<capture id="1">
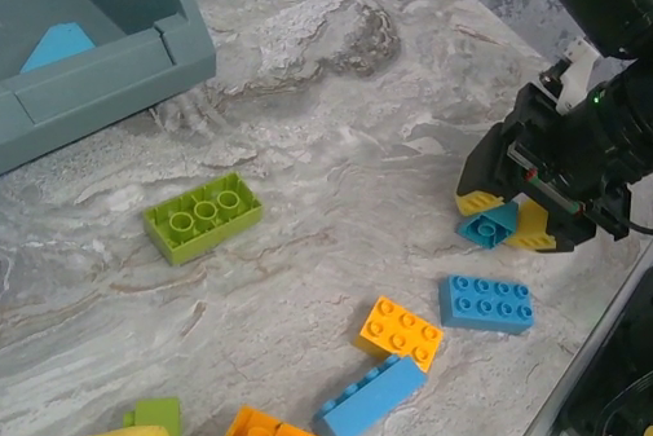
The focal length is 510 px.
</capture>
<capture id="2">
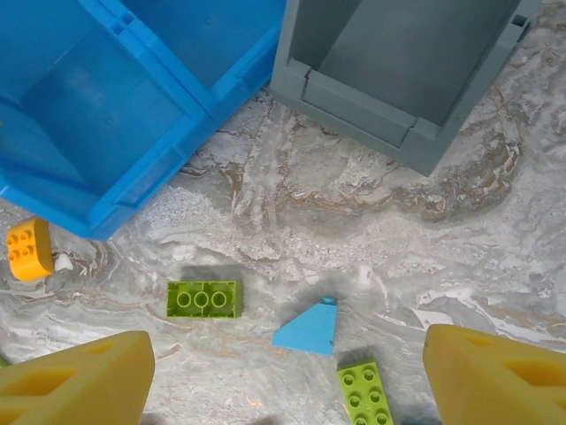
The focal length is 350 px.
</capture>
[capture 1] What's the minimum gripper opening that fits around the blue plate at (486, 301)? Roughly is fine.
That'd be about 3 cm.

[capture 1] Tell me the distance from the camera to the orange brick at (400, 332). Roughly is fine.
The orange brick at (400, 332) sits about 32 cm away.

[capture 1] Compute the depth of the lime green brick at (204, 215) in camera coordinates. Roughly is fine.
It's about 32 cm away.

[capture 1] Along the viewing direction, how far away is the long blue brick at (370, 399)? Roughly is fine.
About 28 cm from the camera.

